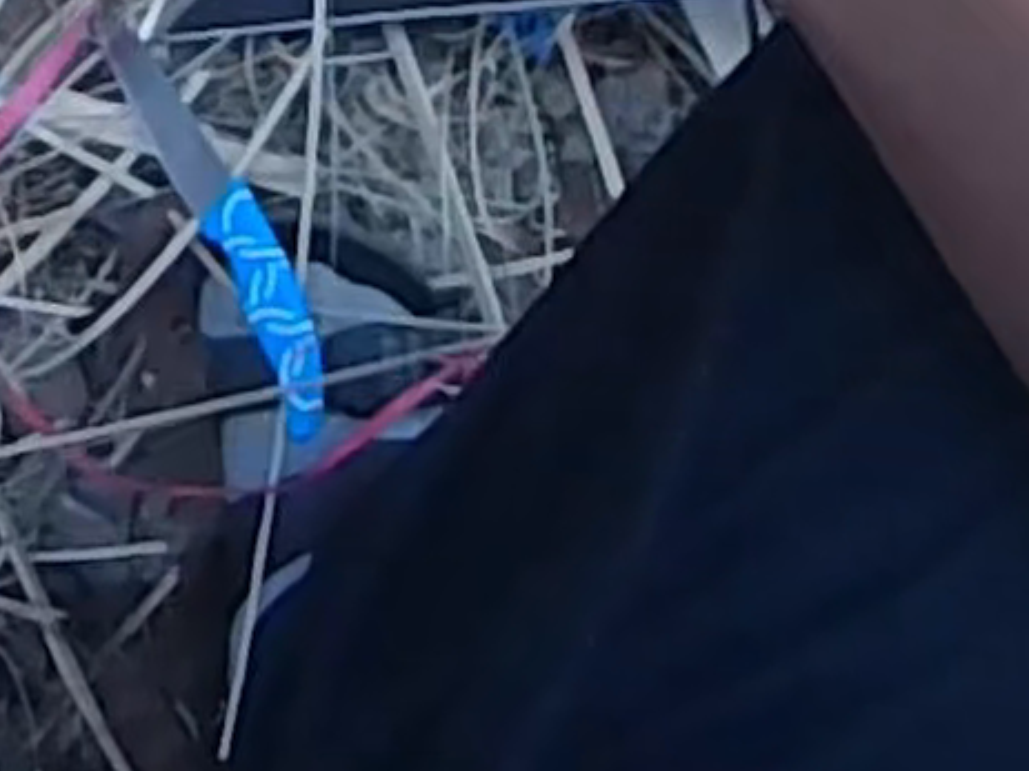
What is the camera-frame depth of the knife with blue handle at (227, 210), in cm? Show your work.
Edge pixels: (125, 27), (319, 427)
True span across the line of sight ≈ 16.6 cm
Apparent span = √((319 - 125)² + (427 - 27)²) = 445 px
Focal length ≈ 1770 px
Distance from the camera = focal length × true span / apparent span = 1770 × 16.6 / 445 = 66.0 cm
